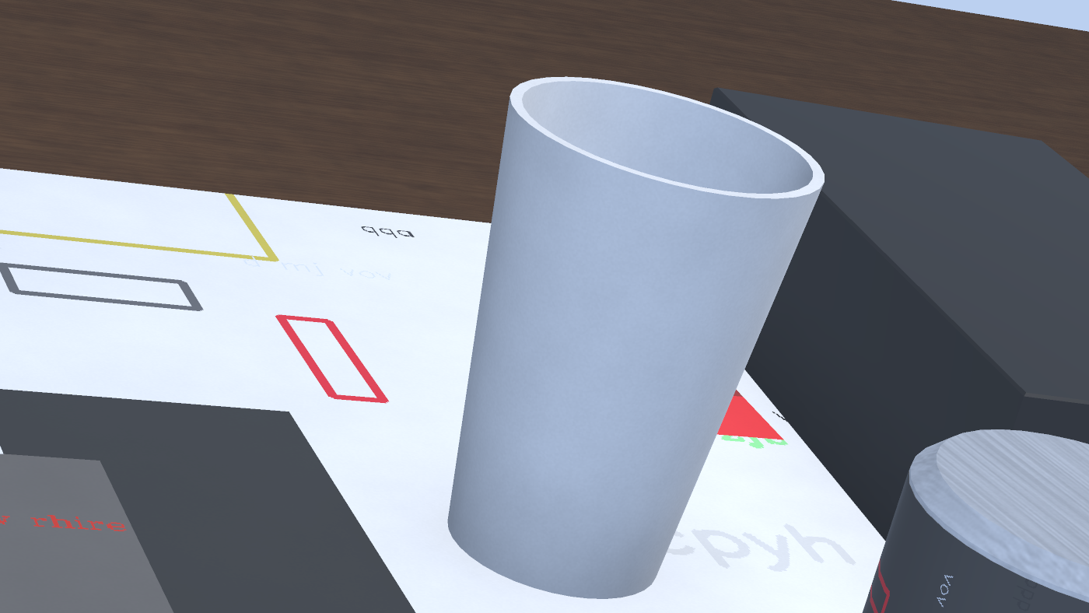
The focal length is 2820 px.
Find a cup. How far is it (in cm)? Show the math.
Position in the image: (614, 324)
Endpoints: (485, 566), (684, 97)
Span in pixels = sqrt((684 - 485)^2 + (566 - 97)^2) = 509 px
Actual span ≈ 13.1 cm
Depth = focal length * actual span / span in pixels = 2820 * 13.1 / 509 = 72.6 cm
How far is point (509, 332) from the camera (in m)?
0.689
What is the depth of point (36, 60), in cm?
403.1
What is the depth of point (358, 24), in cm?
464.5
